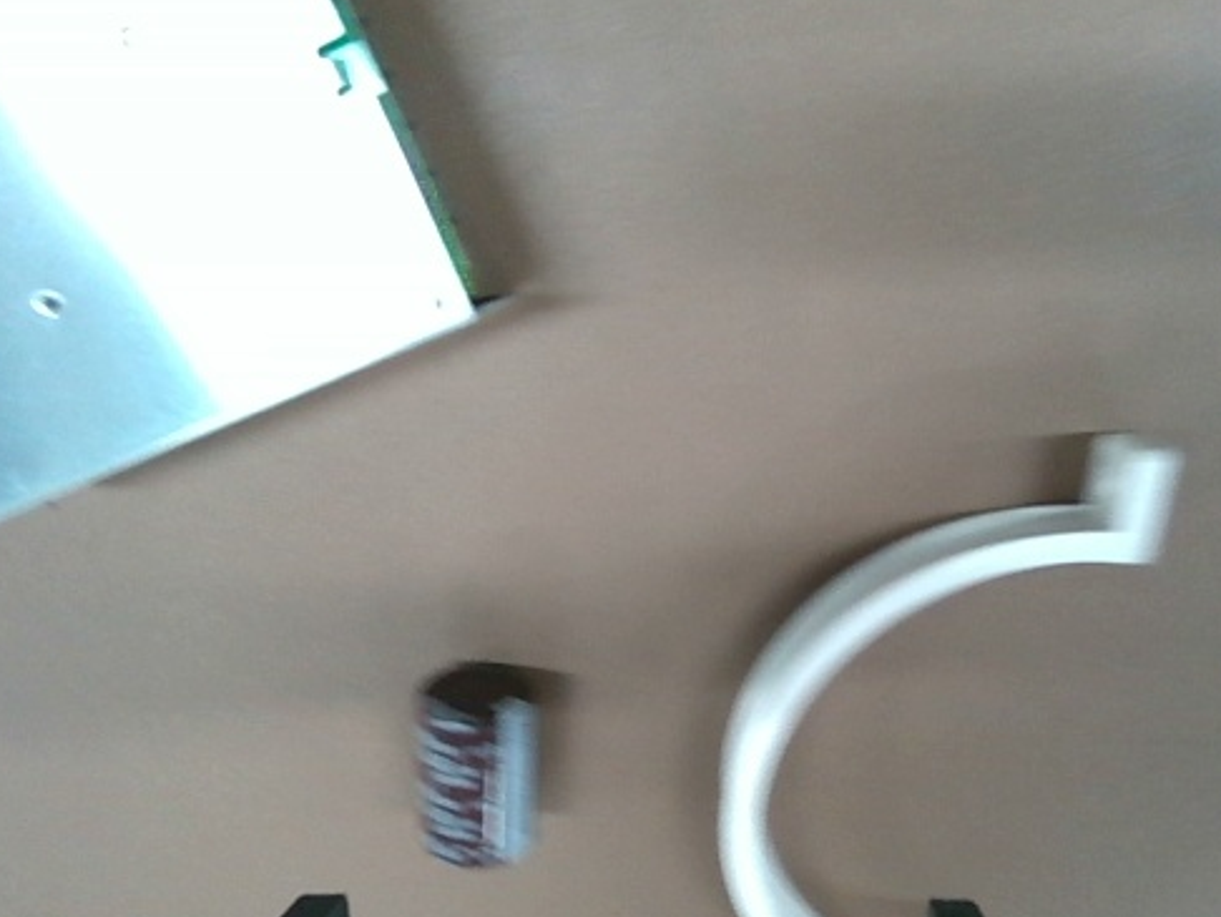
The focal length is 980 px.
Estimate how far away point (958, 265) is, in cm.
21.5
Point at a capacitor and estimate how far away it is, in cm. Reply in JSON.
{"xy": [476, 709], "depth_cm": 24.0}
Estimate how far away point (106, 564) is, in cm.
25.7
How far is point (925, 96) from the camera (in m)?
0.202
